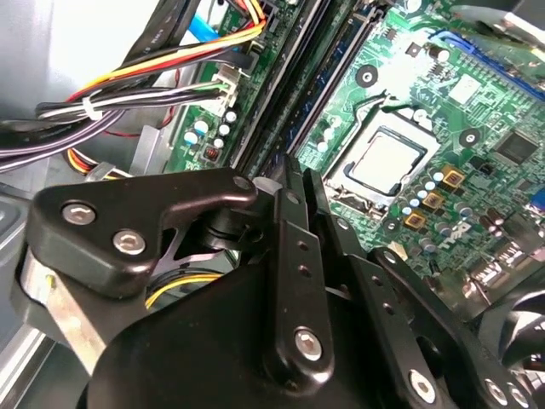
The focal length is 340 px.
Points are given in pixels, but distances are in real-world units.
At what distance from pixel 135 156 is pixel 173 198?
0.469ft

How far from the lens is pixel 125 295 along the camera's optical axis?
71mm

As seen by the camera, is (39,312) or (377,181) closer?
(39,312)

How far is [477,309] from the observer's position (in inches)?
9.25

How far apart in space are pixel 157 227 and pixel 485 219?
0.23 m

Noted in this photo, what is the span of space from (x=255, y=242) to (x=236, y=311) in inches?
1.63

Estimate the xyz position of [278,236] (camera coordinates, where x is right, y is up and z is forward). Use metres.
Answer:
(0.002, -0.010, 0.096)

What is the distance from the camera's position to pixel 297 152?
204 millimetres

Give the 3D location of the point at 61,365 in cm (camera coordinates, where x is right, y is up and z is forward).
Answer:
(-13.3, -10.3, 21.1)

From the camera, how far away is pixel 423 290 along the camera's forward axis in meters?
0.11

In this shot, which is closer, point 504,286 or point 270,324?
point 270,324

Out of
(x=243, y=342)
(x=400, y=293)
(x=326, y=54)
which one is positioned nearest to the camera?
(x=243, y=342)

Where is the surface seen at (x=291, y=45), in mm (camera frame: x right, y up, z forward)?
(10, 76, 163)

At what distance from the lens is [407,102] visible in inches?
7.47

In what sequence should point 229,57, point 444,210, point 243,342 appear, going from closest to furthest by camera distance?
point 243,342
point 229,57
point 444,210

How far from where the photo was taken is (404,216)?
0.751ft

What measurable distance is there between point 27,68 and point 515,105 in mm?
288

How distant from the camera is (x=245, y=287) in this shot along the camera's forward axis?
8.1 centimetres

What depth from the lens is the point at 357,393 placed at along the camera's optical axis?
0.07m

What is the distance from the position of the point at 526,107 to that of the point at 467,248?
4.16 inches

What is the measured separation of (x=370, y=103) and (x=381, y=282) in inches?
4.80

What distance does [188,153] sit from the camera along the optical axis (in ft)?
0.69

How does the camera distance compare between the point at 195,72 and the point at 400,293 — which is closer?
the point at 400,293
